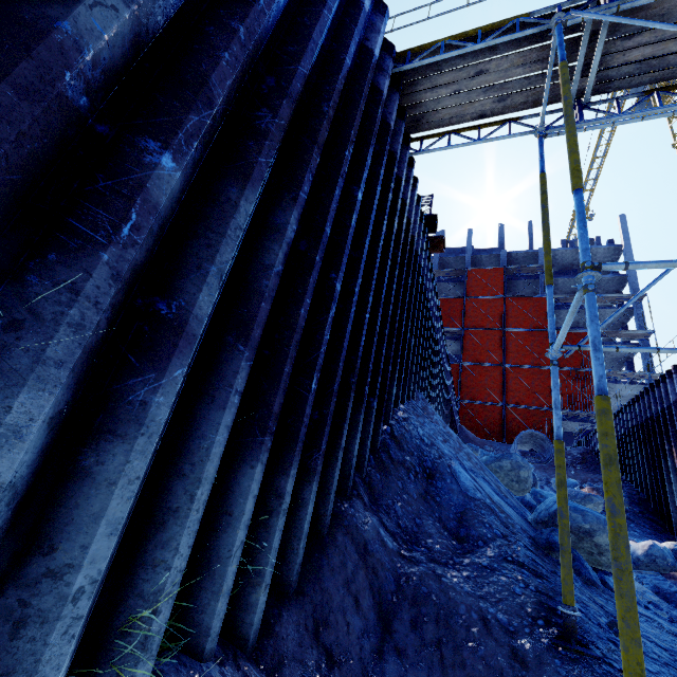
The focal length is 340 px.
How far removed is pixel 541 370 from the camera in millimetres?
31891

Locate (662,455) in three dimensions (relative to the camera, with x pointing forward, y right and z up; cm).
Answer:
(1273, 1220, -440)

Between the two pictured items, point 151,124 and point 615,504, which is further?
point 615,504

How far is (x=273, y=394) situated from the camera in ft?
8.39

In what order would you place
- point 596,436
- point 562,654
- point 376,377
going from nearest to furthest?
point 562,654 < point 376,377 < point 596,436

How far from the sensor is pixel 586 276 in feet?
8.82

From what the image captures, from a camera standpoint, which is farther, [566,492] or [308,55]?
[566,492]

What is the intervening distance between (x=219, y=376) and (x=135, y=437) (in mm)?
629

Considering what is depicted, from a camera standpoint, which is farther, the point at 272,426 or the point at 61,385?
the point at 272,426

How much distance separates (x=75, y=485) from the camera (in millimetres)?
1392

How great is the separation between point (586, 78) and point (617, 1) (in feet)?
4.21

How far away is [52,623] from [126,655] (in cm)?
51

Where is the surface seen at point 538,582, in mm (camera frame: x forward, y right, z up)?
(3637, 2154, -2620)

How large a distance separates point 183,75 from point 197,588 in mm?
2892

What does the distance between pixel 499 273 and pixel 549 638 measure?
131 feet

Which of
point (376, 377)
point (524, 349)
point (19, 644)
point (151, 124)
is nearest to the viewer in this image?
point (19, 644)

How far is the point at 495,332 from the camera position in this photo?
3503 centimetres

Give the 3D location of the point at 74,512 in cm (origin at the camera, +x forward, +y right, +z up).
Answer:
(137, -107, -70)

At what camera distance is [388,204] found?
530cm

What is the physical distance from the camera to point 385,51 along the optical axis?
17.1 feet

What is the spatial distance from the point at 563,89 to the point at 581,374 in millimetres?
33733

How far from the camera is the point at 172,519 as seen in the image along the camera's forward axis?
5.85ft

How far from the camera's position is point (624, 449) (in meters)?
16.1
